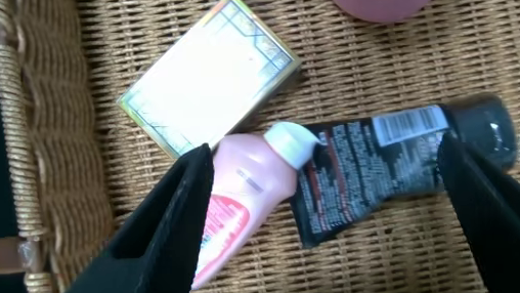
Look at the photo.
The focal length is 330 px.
On screen, is the pink bottle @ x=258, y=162 positioned down or up compared with the small box @ x=226, y=66?
Down.
Is the small box @ x=226, y=66 wider than what fits between fingers that open to 4.1 cm? (yes/no)
Yes.
